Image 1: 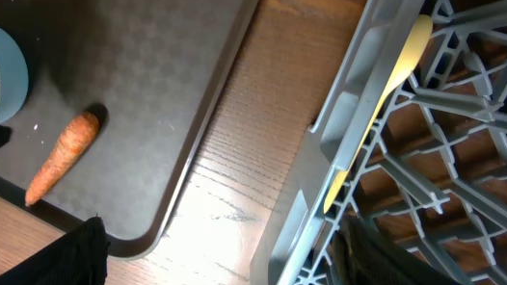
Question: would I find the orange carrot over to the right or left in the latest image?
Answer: left

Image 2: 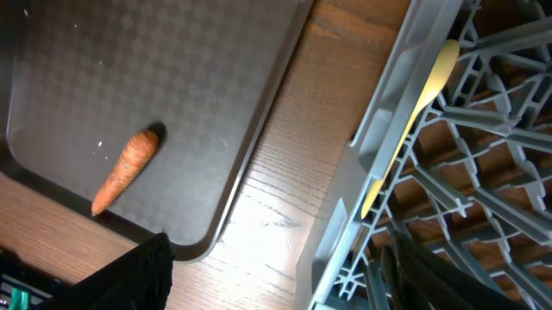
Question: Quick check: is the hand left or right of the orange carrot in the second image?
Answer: right

